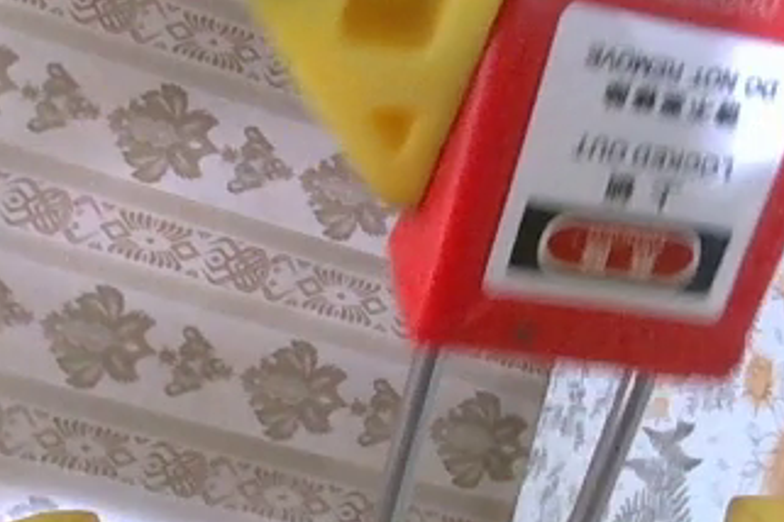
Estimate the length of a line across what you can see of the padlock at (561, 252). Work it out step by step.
Actual size ≈ 3.9 cm
Edge pixels: (426, 194), (748, 334)
Apparent size = √((748 - 426)² + (334 - 194)²) = 351 px
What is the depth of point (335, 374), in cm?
65.5
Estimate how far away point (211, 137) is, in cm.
64.7
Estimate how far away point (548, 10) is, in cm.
8.5
